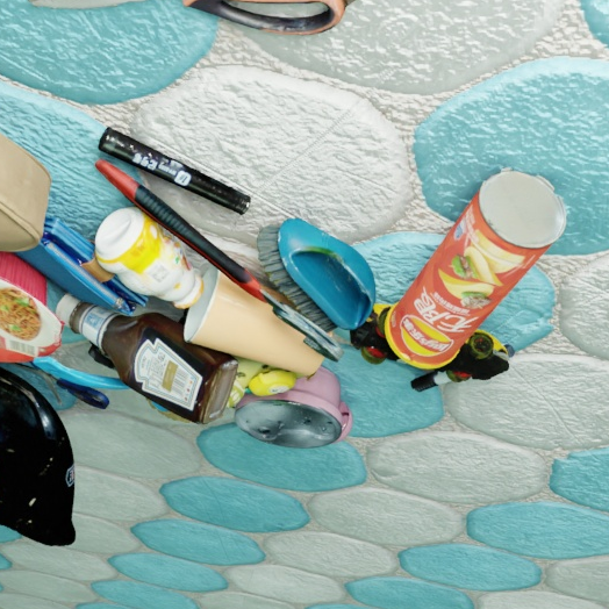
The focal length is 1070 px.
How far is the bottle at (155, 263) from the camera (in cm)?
93.4
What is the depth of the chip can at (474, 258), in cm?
86.8
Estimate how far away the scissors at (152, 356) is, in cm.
112.5
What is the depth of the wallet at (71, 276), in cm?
96.9
